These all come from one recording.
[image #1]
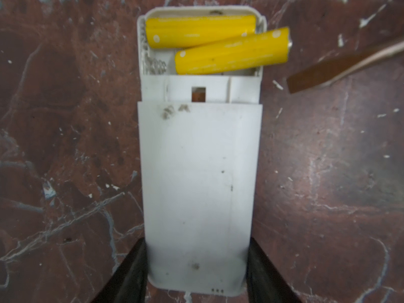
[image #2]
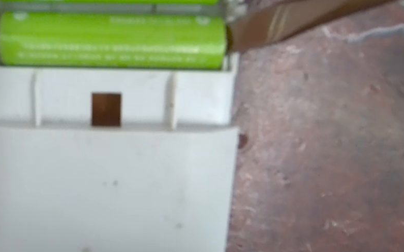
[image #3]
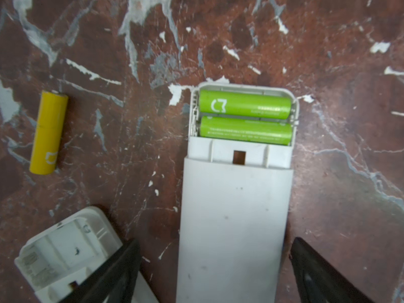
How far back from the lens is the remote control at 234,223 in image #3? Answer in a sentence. The image puts the remote control at 234,223 in image #3 at a depth of 8.1 centimeters.
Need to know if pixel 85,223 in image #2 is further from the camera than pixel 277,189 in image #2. Nope
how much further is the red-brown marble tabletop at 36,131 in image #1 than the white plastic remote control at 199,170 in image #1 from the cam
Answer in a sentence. Relative to the white plastic remote control at 199,170 in image #1, the red-brown marble tabletop at 36,131 in image #1 is further back by 3.2 centimeters.
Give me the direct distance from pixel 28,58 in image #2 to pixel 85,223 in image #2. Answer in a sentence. The Euclidean distance from pixel 28,58 in image #2 to pixel 85,223 in image #2 measures 3.2 centimeters.
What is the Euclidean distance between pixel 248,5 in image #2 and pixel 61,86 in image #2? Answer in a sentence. Pixel 248,5 in image #2 and pixel 61,86 in image #2 sit about 4.5 centimeters from each other.
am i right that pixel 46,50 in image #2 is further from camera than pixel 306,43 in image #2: Nope
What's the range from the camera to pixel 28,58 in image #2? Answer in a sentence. The camera sees pixel 28,58 in image #2 at a depth of 5.9 centimeters.
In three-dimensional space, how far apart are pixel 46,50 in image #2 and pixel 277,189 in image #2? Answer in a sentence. The real-world distance between pixel 46,50 in image #2 and pixel 277,189 in image #2 is approximately 6.5 centimeters.
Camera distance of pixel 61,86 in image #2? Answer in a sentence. Pixel 61,86 in image #2 sits 6.1 centimeters from the camera.
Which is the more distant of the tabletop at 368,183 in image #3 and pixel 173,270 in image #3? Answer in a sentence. In terms of distance to the camera, between the tabletop at 368,183 in image #3 and pixel 173,270 in image #3 the larger belongs to pixel 173,270 in image #3.
